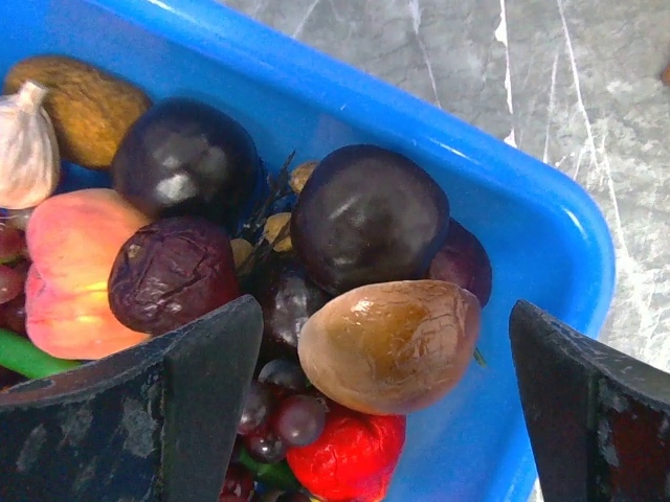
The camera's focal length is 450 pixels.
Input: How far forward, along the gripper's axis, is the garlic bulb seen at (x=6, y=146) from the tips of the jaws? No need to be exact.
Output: 66 millimeters
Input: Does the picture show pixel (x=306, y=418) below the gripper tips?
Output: Yes
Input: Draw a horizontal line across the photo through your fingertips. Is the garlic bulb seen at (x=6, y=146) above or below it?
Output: Above
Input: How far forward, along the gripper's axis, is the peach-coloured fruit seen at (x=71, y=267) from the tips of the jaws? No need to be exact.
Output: 29 millimeters
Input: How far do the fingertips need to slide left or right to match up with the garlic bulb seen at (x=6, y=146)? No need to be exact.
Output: Left 155 millimeters
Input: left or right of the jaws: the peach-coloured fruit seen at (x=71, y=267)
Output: Left
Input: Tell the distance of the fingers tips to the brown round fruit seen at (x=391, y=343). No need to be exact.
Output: 19 millimeters
